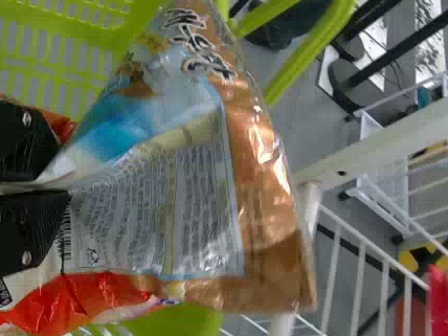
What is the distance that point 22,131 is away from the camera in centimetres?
13.1

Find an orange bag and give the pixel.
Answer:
(90, 302)

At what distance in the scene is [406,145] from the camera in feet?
0.742

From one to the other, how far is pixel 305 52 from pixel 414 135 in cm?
7.4

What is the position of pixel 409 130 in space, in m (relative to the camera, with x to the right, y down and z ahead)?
(0.097, -0.020, 0.221)

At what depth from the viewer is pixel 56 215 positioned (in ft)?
0.462

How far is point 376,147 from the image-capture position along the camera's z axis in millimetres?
236

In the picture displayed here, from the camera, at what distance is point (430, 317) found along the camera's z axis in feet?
0.974

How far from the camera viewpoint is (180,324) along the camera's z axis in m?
0.245

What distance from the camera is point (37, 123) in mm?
139

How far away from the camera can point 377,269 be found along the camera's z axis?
6.034ft

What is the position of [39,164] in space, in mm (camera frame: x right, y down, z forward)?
(-64, -1, 139)
